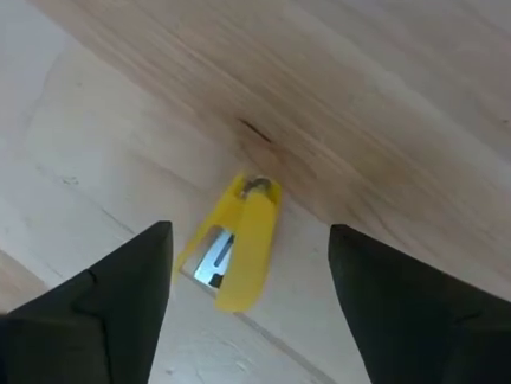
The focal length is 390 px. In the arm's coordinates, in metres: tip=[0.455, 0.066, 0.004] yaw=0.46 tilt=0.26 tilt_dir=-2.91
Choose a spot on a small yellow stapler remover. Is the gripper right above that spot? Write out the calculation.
Small yellow stapler remover: pixel (232, 269)
Spot straight below the gripper: (255, 235)
Offset right in the picture ≈ -0.006 m
Offset up in the picture ≈ -0.009 m
Picture right, in the arm's axes = (cos(yaw), sin(yaw)) = (cos(0.46), sin(0.46)) = (0.896, 0.444)
Picture up, in the arm's axes = (-sin(yaw), cos(yaw)) = (-0.444, 0.896)
Move = offset right * picture right + offset up * picture up = -0.006 * (0.896, 0.444) + (-0.009) * (-0.444, 0.896) = (-0.001, -0.011) m
Goal = tip + move = (0.455, 0.066) + (-0.001, -0.011) = (0.454, 0.055) m
Length of the move = sqrt((-0.001)^2 + (-0.011)^2) = 0.011 m
Lined up (within 0.02 m)? 0.011 < 0.02, so yes
